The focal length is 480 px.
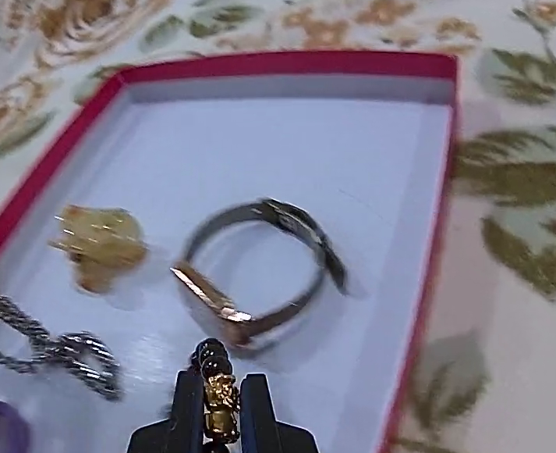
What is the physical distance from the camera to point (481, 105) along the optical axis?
21.6 cm

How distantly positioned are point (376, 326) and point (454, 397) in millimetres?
38

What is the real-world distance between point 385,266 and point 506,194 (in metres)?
0.062

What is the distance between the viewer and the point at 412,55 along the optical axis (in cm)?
22.0

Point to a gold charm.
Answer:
[220, 400]

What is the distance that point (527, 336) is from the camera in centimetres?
14.3

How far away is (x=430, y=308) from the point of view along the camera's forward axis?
0.163m

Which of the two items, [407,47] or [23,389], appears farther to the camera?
[407,47]

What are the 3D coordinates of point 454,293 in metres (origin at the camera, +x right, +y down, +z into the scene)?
(0.064, 0.023, 0.165)

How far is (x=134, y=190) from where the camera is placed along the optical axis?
0.250 m

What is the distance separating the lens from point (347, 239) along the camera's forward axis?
0.629ft

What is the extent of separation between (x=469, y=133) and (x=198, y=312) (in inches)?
5.76

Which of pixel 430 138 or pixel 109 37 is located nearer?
pixel 430 138

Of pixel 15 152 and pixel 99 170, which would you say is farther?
pixel 15 152

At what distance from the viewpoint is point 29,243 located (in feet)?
0.793

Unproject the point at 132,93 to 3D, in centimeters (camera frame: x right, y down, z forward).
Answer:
(-9.5, -9.0, 30.2)

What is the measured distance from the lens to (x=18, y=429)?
16.5 cm

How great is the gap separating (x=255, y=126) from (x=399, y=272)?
120 mm
